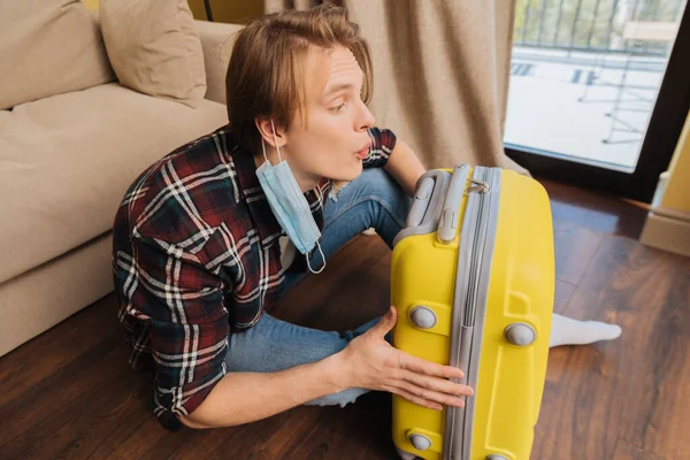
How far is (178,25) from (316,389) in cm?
118

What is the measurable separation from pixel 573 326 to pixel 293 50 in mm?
866

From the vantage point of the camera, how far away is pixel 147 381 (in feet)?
3.56

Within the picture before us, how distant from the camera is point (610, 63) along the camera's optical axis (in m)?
1.96

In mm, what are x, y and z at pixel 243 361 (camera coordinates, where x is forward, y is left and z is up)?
(846, 182, -236)

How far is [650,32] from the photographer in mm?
1534

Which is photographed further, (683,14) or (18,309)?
(683,14)

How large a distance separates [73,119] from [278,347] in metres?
0.97

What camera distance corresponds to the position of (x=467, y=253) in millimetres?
632

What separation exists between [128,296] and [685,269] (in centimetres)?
142

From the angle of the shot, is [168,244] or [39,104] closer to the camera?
[168,244]

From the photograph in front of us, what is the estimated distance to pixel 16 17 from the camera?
1.43 metres

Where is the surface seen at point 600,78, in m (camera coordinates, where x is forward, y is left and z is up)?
(2.04, -1.10, 0.65)

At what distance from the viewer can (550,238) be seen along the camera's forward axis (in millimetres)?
714

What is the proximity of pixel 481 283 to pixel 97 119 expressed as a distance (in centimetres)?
119

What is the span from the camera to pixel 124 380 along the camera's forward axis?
1094 mm

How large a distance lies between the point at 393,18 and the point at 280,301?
3.01 feet

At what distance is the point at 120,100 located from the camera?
1.45 meters

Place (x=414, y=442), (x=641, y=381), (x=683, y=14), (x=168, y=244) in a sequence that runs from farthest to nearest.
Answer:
(x=683, y=14) → (x=641, y=381) → (x=414, y=442) → (x=168, y=244)

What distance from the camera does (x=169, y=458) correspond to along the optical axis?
3.06 feet

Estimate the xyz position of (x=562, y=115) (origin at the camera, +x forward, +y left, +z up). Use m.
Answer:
(2.06, -0.95, 0.50)

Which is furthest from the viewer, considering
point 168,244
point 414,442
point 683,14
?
point 683,14
